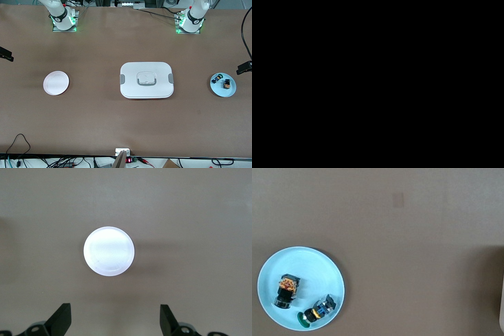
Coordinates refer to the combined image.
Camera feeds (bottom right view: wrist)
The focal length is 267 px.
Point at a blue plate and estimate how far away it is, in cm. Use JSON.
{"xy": [271, 298], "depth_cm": 58.1}
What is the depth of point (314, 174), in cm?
53.8
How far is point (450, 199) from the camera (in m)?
0.54
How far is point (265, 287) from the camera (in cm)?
57.4
